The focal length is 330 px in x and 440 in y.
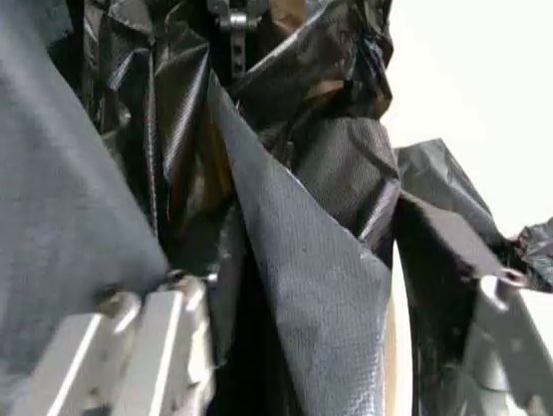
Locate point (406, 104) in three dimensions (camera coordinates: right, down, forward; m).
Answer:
(0.214, -0.128, 0.528)

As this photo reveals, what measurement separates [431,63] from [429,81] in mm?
25

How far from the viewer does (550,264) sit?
1.177 ft

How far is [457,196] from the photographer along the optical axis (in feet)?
1.31

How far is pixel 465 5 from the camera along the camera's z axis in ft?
1.69

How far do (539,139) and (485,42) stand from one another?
5.48 inches

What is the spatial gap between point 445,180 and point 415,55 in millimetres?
215

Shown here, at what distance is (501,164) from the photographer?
1.457 feet

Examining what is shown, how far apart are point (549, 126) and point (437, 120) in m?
0.14

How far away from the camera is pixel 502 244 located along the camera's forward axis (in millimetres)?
394

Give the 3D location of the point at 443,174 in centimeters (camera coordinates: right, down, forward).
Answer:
(20.9, -3.2, 40.2)

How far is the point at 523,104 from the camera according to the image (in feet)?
1.46

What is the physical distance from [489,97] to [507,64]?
0.146ft

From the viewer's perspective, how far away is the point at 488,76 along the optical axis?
476mm

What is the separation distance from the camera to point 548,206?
1.340 feet

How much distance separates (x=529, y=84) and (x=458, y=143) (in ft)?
0.36

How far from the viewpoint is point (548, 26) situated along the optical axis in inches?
17.71

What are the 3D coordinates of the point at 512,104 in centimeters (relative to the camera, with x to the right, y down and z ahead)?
(33.7, -11.1, 45.3)
